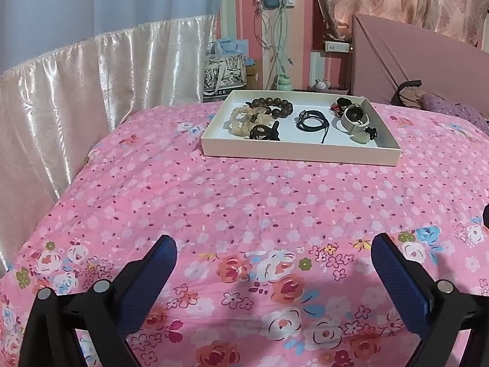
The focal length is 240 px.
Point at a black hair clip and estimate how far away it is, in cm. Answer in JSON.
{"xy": [265, 132], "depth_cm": 40.3}
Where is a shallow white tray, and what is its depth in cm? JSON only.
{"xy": [300, 150], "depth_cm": 36.9}
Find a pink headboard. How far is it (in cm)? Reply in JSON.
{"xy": [446, 60], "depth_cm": 116.4}
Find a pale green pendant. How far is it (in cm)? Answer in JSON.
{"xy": [363, 137], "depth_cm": 42.7}
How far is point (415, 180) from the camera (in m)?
0.343
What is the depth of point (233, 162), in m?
0.380
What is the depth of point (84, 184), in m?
0.320
